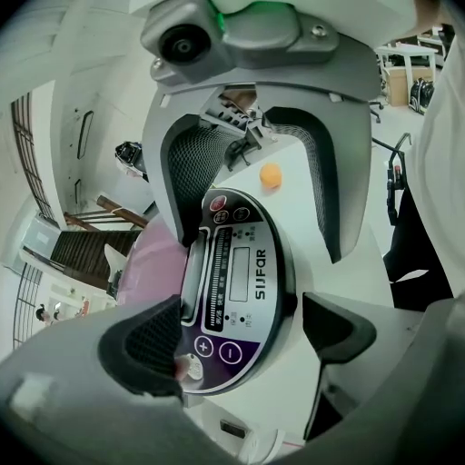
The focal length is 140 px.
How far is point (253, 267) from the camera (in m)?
0.095
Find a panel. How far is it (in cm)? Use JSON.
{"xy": [238, 282], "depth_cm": 9.2}
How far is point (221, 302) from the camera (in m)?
0.089
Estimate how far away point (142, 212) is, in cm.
408.4
